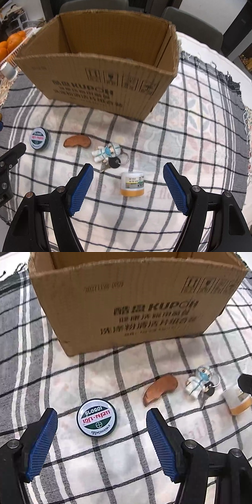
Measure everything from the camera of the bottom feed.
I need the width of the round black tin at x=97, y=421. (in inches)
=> Somewhere near 1.9 in.
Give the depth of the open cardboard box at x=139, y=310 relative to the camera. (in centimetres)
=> Close to 16.8 cm.
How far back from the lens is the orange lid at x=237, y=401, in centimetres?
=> Maybe 17.2 cm.
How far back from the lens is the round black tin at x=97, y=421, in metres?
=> I'd say 0.193 m.
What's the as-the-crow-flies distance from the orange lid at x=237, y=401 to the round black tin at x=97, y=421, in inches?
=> That's roughly 7.6 in.
